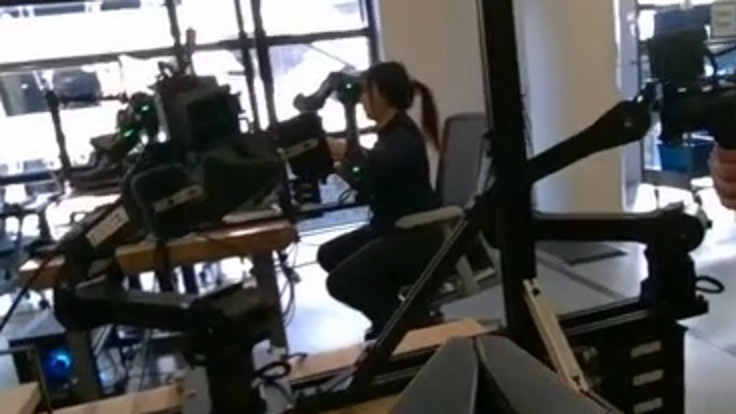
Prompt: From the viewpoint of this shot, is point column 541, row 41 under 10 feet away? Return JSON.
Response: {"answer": false}

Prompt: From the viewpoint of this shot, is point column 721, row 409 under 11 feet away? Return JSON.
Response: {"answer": true}

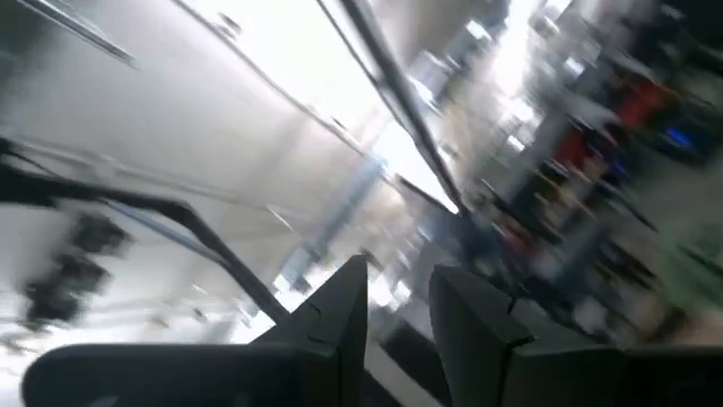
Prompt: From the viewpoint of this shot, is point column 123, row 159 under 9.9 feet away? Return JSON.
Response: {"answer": true}

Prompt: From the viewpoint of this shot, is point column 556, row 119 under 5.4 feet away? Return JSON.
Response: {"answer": false}

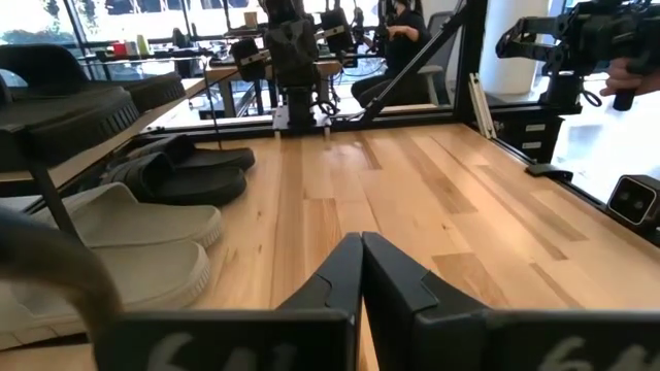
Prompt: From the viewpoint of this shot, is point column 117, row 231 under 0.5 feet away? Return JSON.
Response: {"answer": false}

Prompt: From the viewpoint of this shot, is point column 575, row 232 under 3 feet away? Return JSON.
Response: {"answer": true}

